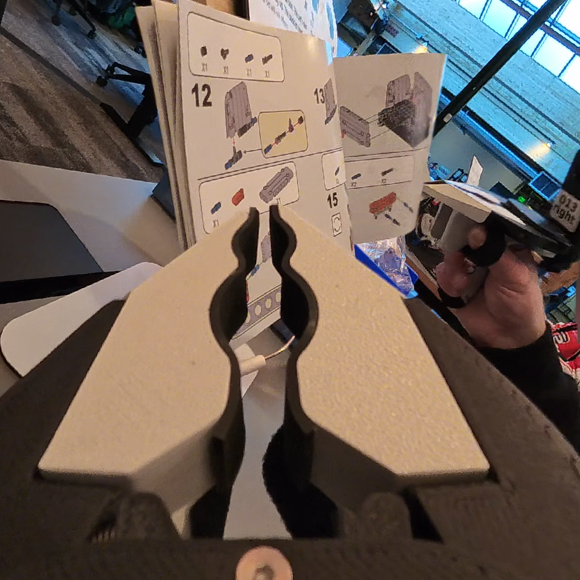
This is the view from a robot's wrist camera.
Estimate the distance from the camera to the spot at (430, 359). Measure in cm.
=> 8.3
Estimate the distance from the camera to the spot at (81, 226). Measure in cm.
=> 45.7
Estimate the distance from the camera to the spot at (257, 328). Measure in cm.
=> 22.3
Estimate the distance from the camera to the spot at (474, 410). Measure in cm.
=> 7.5
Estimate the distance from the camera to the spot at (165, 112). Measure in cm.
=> 14.1
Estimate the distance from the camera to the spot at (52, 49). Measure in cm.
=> 281.1
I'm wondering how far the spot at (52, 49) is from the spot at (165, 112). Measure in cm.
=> 342.5
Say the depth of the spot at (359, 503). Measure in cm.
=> 7.1
